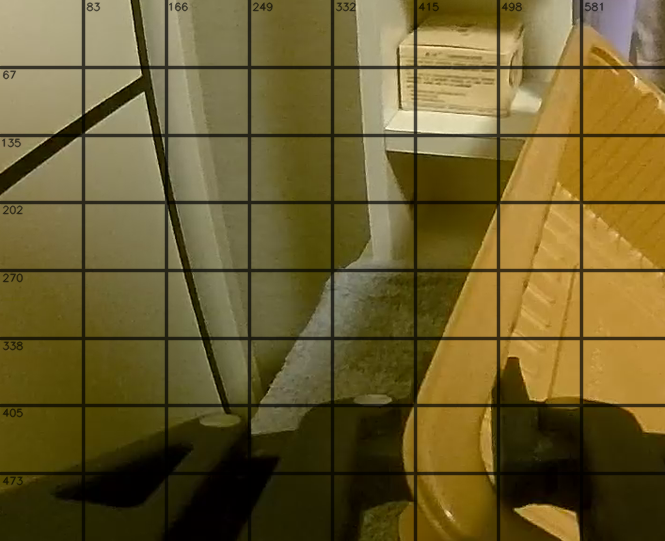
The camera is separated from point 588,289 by 12 inches.
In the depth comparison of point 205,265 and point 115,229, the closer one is point 115,229.
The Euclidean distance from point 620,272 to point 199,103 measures 13 inches.
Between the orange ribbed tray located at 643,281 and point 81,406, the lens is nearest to the orange ribbed tray located at 643,281.
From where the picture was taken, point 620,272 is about 12 inches away.
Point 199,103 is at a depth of 19 inches.
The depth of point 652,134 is 12 inches.
